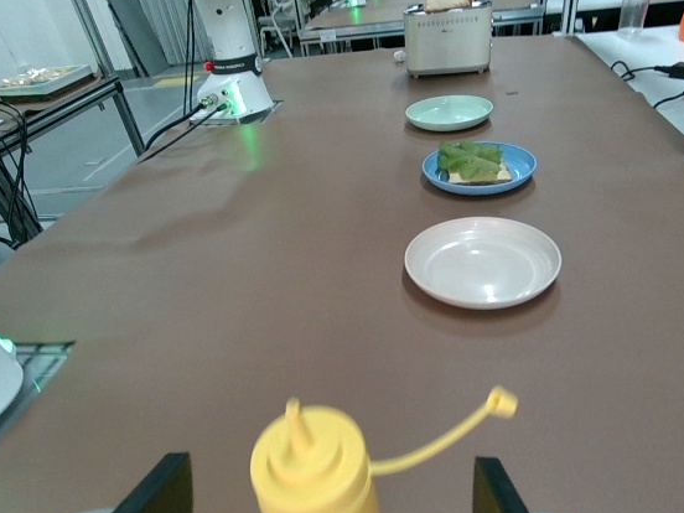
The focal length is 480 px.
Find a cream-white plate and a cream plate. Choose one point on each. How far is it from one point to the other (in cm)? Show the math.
Cream-white plate: pixel (469, 262), depth ≈ 64.4 cm
Cream plate: pixel (441, 113), depth ≈ 112.8 cm
Gap in the image plane ≈ 38.3 cm
Depth gap = 112.8 - 64.4 = 48.4 cm
Distance = √(gap in the image plane² + depth gap²) = √(38.3² + 48.4²) = 61.7 cm
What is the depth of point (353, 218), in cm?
78.9
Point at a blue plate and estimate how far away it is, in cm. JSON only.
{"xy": [521, 162], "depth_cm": 85.7}
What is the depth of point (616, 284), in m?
0.584
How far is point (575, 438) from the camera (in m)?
0.422
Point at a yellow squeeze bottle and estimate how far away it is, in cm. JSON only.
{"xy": [311, 469], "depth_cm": 23.2}
